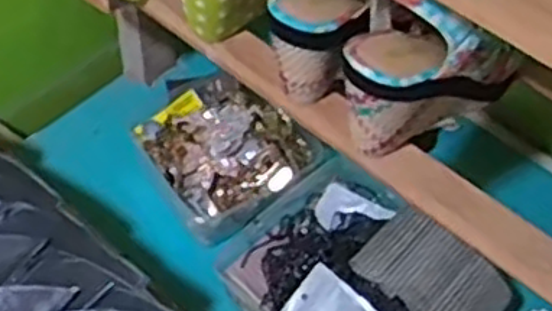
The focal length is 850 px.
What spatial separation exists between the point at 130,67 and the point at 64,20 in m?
0.100

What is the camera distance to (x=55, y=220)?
2.291 ft

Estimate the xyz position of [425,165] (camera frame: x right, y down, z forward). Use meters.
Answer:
(0.112, 0.007, 0.639)

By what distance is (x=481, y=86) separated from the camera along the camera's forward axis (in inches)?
25.45

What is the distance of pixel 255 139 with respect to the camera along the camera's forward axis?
87.1 centimetres

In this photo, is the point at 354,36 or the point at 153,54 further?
the point at 153,54

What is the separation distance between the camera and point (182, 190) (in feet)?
2.801

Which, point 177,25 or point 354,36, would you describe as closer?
point 354,36

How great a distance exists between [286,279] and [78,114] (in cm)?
33.4

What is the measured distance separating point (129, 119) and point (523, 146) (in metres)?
0.455

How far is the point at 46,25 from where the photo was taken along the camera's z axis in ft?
3.002

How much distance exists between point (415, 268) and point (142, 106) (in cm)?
38.0

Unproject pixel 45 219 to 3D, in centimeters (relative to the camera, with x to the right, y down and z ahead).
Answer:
(-18.8, 5.1, 69.9)

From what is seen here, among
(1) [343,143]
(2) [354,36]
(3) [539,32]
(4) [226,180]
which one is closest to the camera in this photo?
(3) [539,32]

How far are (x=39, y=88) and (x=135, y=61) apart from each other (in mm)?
112

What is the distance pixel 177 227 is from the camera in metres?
0.883

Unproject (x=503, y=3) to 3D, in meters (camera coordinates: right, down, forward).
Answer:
(0.127, -0.085, 0.472)

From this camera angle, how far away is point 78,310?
2.141ft

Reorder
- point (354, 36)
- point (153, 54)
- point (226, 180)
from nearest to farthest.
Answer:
point (354, 36)
point (226, 180)
point (153, 54)

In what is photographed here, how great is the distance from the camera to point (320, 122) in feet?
2.189

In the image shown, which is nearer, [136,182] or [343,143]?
[343,143]

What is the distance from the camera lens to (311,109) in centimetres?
66.6

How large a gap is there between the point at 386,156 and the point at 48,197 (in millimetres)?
283
